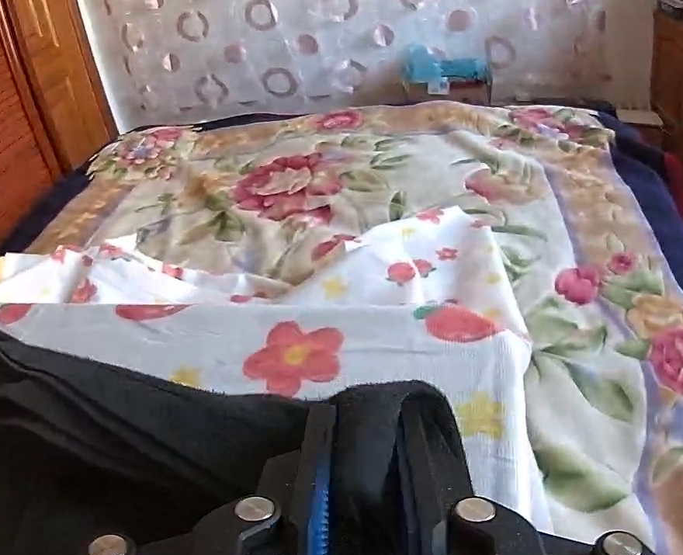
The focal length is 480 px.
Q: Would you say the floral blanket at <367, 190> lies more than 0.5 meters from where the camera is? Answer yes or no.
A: Yes.
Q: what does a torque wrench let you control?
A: it lets you control how tightly a bolt or nut is turned.
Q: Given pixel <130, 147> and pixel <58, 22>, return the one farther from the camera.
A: Pixel <58, 22>.
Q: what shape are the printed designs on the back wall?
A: they're round, a mix of rings and filled circles.
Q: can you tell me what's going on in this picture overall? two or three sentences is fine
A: a gripper is holding some black fabric in front of a bed with a big flowery cover. a white cloth printed with red flowers, strawberries and yellow stars is lying on the bed. behind it there's a pale patterned wall and some wooden furniture or doors at the sides.
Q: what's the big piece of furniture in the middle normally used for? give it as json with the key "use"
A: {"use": "sleeping or resting"}
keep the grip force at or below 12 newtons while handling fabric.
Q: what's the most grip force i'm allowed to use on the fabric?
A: you can use up to 12 newtons.
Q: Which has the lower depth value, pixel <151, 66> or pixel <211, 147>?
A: Pixel <211, 147>.
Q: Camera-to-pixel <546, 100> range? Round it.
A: 1.6 meters.
